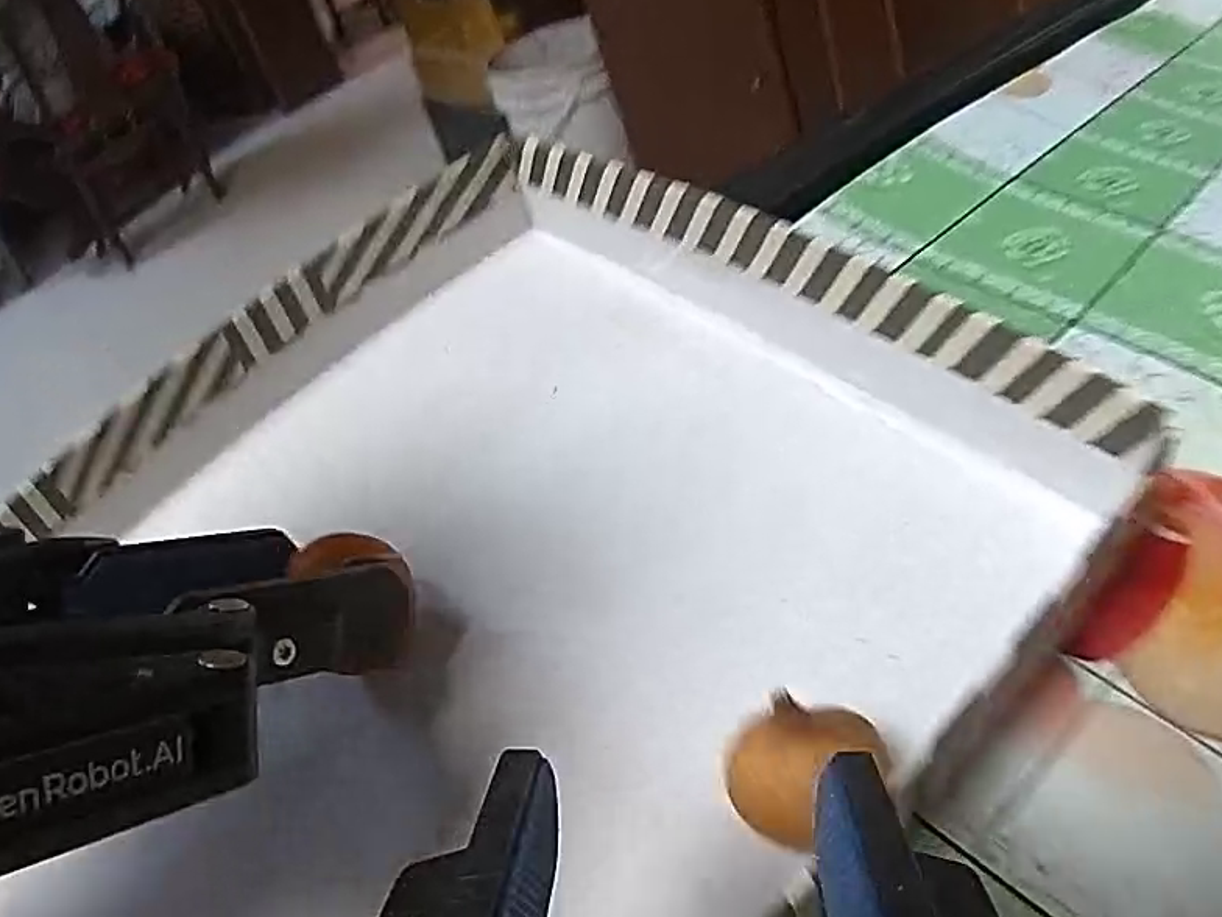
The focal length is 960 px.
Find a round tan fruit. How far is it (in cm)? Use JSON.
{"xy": [770, 764], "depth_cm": 15.7}
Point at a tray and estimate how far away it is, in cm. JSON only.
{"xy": [675, 462], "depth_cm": 23.3}
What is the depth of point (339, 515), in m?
0.245
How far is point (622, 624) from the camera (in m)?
0.206
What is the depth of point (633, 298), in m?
0.275
